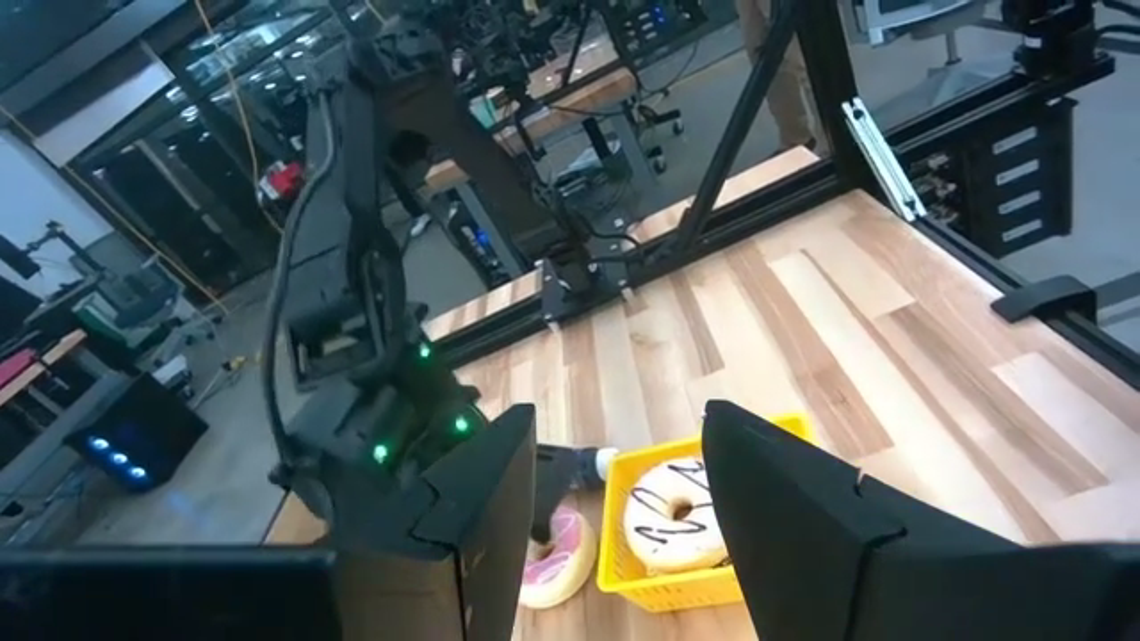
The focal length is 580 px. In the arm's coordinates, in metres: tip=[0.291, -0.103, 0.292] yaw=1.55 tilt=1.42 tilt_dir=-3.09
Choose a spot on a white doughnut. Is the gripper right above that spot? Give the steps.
White doughnut: at (677, 508)
Spot straight below the gripper: below the picture
Offset right in the picture ≈ -0.047 m
Offset up in the picture ≈ 0.195 m
Picture right, in the arm's axes = (cos(yaw), sin(yaw)) = (cos(1.55), sin(1.55)) = (0.021, 1.000)
Picture up, in the arm's axes = (-sin(yaw), cos(yaw)) = (-1.000, 0.021)
Move = offset right × picture right + offset up × picture up = -0.047 × (0.021, 1.000) + 0.195 × (-1.000, 0.021) = (-0.196, -0.043) m
New position = tip + move = (0.291, -0.103) + (-0.196, -0.043) = (0.095, -0.146) m
Length of the move = √((-0.196)² + (-0.043)²) = 0.201 m
Lined up (within 0.02 m)? 0.201 ≥ 0.02, so no
